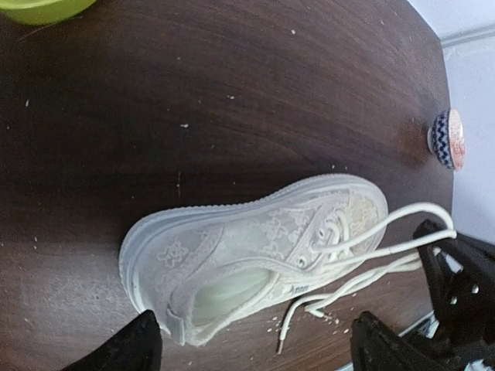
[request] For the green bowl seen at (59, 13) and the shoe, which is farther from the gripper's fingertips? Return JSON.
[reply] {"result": "green bowl"}
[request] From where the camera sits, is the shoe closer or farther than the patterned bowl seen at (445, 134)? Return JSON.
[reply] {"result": "closer"}
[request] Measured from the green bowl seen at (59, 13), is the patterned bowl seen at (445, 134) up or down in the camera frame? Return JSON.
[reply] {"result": "down"}
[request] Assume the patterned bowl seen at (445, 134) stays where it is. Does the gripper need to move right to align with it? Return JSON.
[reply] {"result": true}
